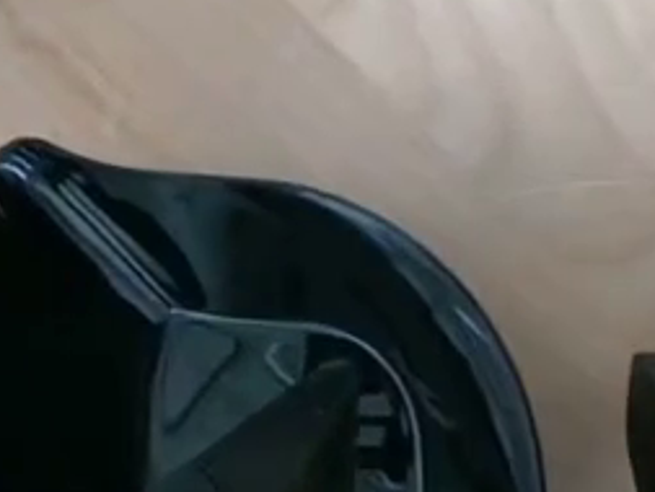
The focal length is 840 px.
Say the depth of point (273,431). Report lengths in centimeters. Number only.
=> 8.1
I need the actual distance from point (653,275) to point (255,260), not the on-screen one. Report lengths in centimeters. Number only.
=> 5.1
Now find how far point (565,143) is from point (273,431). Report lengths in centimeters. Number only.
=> 5.3
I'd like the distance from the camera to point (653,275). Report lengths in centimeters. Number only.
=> 10.3
